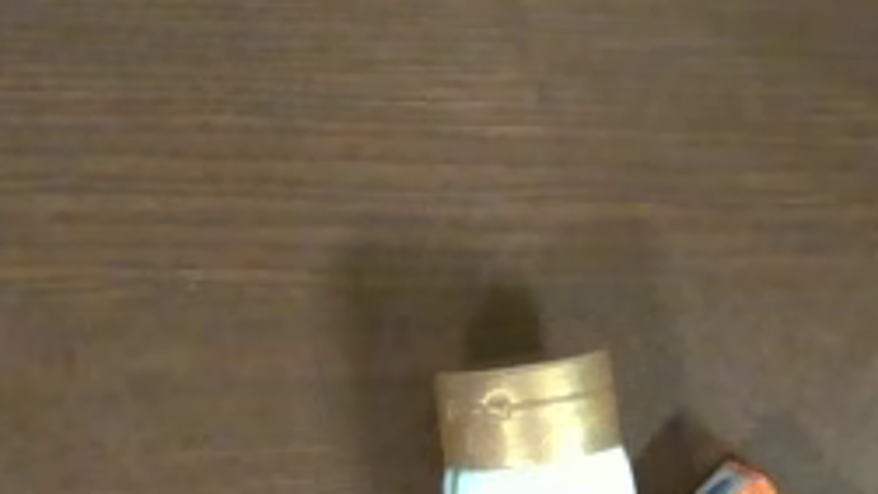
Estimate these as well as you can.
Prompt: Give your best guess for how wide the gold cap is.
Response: 1.0 in

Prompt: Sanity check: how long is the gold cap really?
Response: 1.7 in

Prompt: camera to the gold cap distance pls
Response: 11.3 in

